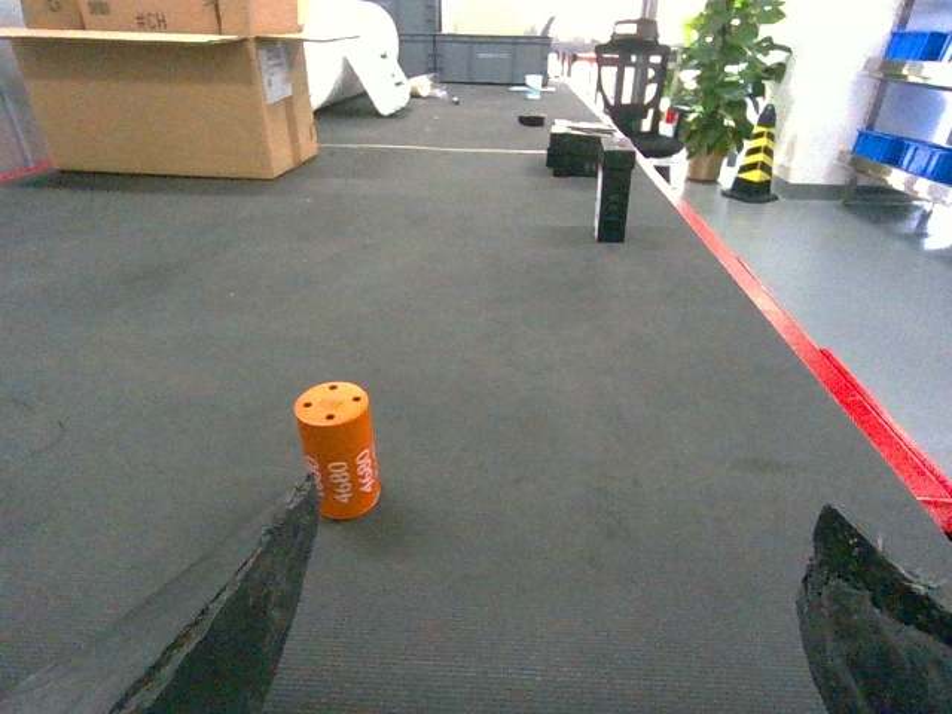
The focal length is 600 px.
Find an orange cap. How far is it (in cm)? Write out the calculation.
Location: (338, 446)
Edges: (326, 382), (354, 517)
Span in the image = sqrt((354 - 326)^2 + (517 - 382)^2) = 138 px
True span ≈ 9.0 cm
Distance from the camera = focal length * true span / span in the image = 600 * 9.0 / 138 = 39.1 cm
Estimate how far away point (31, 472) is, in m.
0.42
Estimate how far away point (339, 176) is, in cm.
120.1
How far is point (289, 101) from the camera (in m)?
1.20
